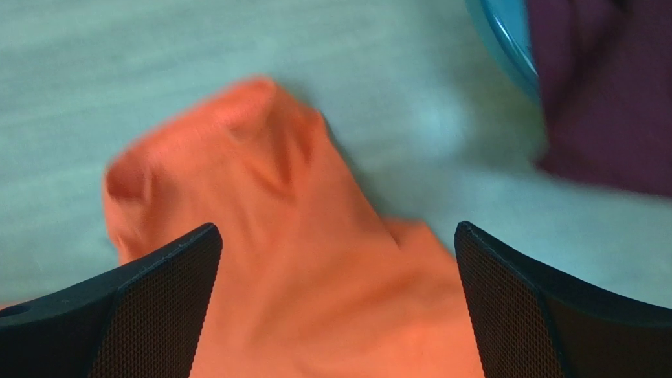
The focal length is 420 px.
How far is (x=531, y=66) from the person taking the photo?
5.61 inches

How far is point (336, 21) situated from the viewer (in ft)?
0.761

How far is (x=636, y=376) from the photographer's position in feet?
0.179

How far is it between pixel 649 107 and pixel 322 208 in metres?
0.161

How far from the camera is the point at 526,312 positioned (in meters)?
0.089

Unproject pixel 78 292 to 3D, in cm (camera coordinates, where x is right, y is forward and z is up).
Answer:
(-5.4, 9.0, -2.2)

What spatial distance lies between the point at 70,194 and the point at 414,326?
0.224 meters

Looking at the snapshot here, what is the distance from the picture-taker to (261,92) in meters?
0.242

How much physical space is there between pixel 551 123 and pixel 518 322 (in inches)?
3.02

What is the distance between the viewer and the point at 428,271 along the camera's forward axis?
24.2 centimetres

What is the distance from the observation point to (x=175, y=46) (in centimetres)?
24.6

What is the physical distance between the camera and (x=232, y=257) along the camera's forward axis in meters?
0.256

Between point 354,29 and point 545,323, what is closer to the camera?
point 545,323

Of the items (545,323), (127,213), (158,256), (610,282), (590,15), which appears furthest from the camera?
(127,213)

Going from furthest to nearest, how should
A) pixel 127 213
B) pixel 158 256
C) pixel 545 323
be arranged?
pixel 127 213 > pixel 158 256 > pixel 545 323

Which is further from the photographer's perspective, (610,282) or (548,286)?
(610,282)

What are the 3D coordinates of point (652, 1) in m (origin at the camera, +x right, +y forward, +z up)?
(0.101, 0.128, 0.060)

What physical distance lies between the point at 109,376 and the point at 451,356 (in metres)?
0.205

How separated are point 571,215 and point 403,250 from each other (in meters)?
0.094

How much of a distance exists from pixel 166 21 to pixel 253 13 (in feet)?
0.172

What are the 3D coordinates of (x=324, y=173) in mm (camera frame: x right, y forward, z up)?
(-7, 240, 9)

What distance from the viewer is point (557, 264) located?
0.232 metres

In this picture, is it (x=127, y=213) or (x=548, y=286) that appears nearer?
(x=548, y=286)
